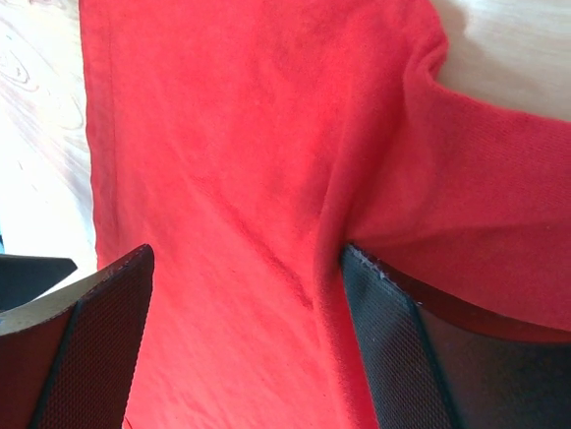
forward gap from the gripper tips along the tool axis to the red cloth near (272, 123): 4.1 centimetres
